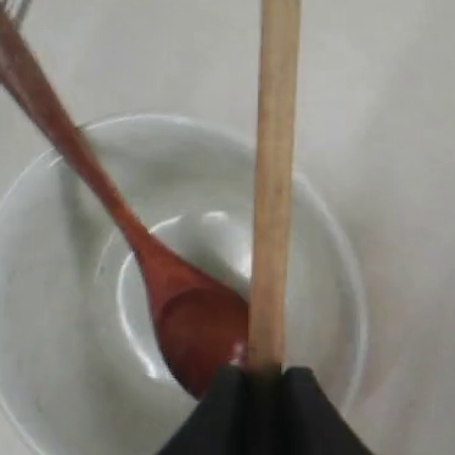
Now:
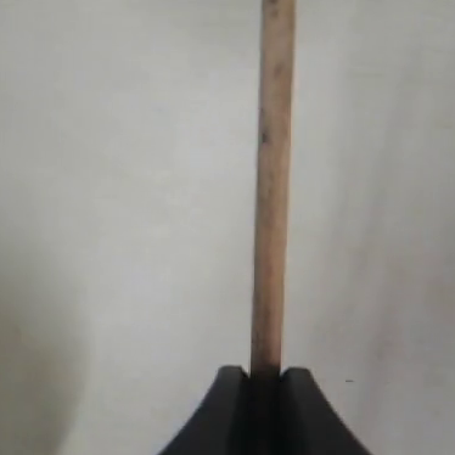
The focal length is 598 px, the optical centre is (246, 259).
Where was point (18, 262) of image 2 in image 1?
[380, 202]
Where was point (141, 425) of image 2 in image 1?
out of view
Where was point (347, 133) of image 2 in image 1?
out of view
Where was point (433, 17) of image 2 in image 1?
out of view
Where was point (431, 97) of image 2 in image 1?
out of view
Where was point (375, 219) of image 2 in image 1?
out of view
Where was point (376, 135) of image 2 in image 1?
out of view
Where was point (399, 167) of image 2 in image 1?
out of view
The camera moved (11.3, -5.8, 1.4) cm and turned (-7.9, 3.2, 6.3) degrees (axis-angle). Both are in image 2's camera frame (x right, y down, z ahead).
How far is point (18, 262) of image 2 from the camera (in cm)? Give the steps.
Same point in image 1: (380, 202)
Lens distortion: small
With the camera's turn undone = (380, 202) rotated by (7.9, -3.2, -6.3) degrees = (336, 105)
Disparity in x = 336 - 18 = 318 px
Pixels from centre = 336 - 246 = 90 px
Depth = (focal length * move right - pixels from centre * move ahead) / disparity = (598 * 11.3 - 90 * 1.4) / 318 = (6757.4 - 126) / 318 = 6631.4 / 318 = 20.9 cm
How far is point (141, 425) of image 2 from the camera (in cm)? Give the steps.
Same point in image 1: out of view, so can't triangulate
Depth by eye: about 21.5 cm
